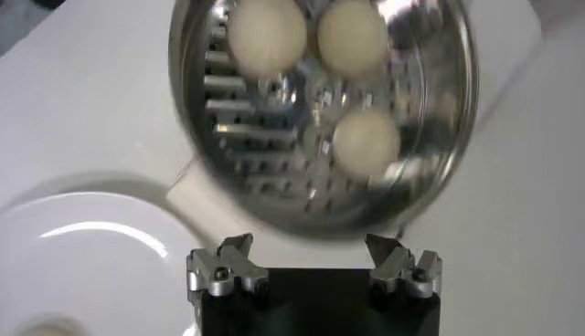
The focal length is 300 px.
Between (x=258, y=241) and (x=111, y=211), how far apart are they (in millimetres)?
205

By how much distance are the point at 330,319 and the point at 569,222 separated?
836 millimetres

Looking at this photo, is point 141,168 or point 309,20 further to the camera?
point 141,168

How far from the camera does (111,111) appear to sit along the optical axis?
395 millimetres

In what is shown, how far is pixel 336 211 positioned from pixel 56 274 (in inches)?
14.56

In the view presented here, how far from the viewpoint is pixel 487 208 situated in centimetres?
60.3

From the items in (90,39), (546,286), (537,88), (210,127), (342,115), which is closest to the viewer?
(210,127)

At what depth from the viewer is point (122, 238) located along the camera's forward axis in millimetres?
401

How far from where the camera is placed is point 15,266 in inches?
14.49

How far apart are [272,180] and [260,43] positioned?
13.5 cm

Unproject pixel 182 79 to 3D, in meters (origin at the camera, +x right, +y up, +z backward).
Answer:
(-0.083, 0.066, -0.219)

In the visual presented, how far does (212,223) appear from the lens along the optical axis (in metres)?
0.253

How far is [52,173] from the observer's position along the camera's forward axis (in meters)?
0.378

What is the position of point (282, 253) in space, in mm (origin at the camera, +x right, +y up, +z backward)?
(-21, -134, -479)

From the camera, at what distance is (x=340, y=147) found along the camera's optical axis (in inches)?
12.49

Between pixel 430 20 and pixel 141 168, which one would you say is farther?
pixel 141 168

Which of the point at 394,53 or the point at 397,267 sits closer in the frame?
the point at 397,267

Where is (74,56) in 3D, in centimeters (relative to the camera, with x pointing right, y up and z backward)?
(-28.3, 14.4, -37.8)

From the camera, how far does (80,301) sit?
394 millimetres

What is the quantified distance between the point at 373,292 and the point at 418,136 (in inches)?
9.94

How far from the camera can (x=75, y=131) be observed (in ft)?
1.257

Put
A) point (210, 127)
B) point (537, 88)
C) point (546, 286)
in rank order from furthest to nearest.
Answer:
point (546, 286), point (537, 88), point (210, 127)

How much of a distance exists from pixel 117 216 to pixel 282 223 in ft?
0.839
